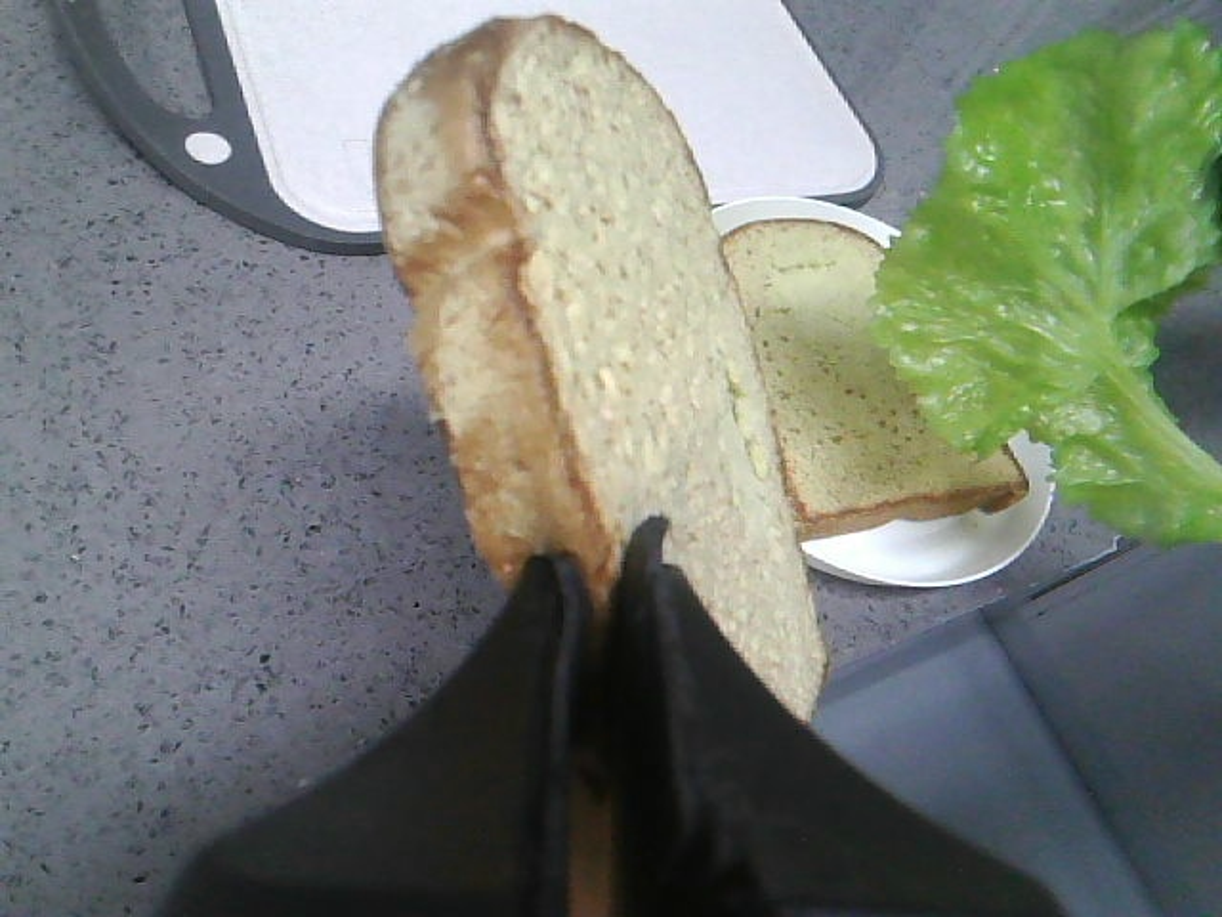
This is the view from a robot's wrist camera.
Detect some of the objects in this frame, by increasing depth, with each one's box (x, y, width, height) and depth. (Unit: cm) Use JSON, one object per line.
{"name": "white plate", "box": [714, 197, 340, 391], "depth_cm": 36.5}
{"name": "white cutting board", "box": [216, 0, 662, 233], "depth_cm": 47.7}

